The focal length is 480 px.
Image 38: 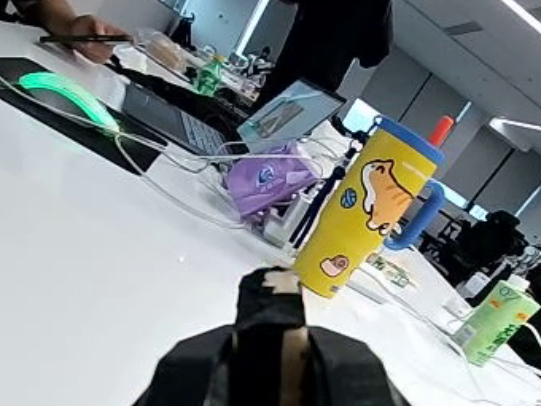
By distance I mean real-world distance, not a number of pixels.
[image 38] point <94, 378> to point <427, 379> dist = 15.7 inches
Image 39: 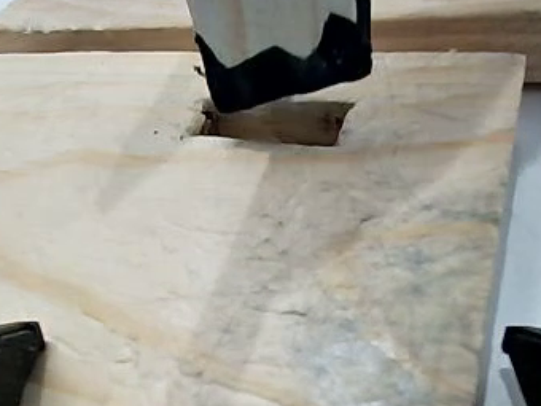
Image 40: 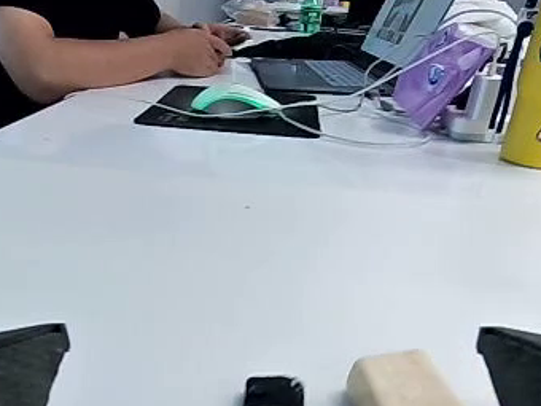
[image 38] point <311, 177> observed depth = 25.1 inches
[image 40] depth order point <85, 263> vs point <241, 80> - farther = point <241, 80>
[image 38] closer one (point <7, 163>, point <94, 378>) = point <94, 378>
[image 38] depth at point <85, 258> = 13.3 inches
